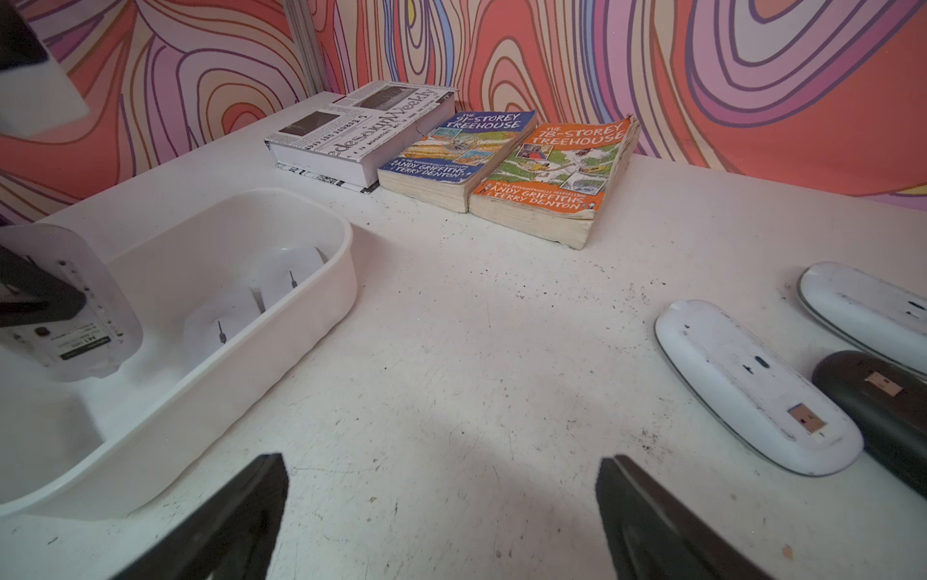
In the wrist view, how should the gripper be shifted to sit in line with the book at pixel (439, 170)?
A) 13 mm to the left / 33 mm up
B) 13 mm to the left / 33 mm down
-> A
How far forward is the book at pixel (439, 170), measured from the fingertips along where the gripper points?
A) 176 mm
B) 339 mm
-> B
